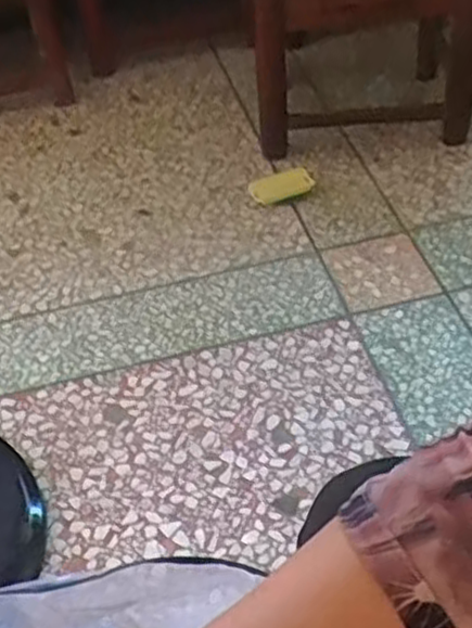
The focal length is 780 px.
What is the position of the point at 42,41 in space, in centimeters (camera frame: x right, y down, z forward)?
(-34.9, -48.6, 149.3)

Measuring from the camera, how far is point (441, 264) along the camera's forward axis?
114.0 cm

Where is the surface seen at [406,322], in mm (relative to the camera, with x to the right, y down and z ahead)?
(235, 14, 1086)

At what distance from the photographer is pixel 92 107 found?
154.8 centimetres

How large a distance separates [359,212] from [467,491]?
3.077 feet

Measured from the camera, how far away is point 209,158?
1.380 m

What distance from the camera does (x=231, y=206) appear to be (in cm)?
128.8

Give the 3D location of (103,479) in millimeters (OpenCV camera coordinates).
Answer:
(-165, 207, 957)

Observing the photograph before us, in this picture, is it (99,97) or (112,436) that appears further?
(99,97)

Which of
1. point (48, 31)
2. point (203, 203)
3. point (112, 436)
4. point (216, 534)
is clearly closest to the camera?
point (216, 534)

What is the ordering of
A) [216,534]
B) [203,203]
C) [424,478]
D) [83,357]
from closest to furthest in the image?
[424,478] → [216,534] → [83,357] → [203,203]

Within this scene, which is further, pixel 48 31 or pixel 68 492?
pixel 48 31

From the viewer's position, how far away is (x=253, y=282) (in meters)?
1.169

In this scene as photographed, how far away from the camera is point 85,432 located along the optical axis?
1010 mm

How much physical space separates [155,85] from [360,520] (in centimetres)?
136.7

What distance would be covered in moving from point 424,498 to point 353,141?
1.077 meters

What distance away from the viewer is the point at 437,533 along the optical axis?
1.069ft

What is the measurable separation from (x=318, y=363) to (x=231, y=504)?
0.789ft

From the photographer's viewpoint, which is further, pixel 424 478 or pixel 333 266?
pixel 333 266

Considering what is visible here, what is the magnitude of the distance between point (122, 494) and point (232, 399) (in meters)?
0.193

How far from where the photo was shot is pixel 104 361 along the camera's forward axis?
1094mm

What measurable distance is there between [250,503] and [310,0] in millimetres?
740

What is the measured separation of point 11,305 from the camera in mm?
1195
